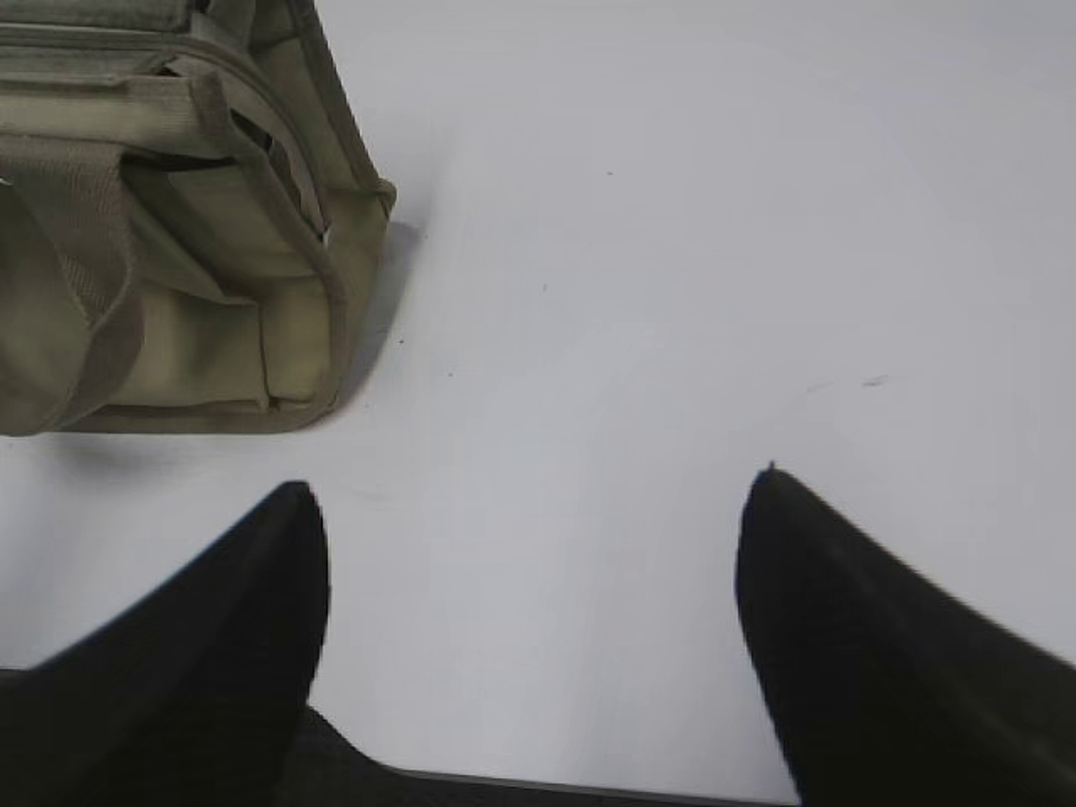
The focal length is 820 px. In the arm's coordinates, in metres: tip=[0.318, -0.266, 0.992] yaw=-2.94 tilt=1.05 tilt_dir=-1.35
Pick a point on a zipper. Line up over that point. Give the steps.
Zipper: at (61, 37)
Where the gripper would land: (550, 790)
Error right in the image ≈ -0.144 m
Error up in the image ≈ 0.189 m
Image right, in the arm's axes = (cos(yaw), sin(yaw)) = (cos(-2.94), sin(-2.94)) = (-0.980, -0.200)
Image up, in the arm's axes = (-sin(yaw), cos(yaw)) = (0.200, -0.980)
Move = error right × image right + error up × image up = -0.144 × (-0.980, -0.200) + 0.189 × (0.200, -0.980) = (0.179, -0.156) m
New position = tip + move = (0.318, -0.266) + (0.179, -0.156) = (0.497, -0.422) m
Distance to move = √(0.179² + (-0.156)²) = 0.237 m
Lined up to begin with (within 0.02 m)? 0.237 ≥ 0.02, so no
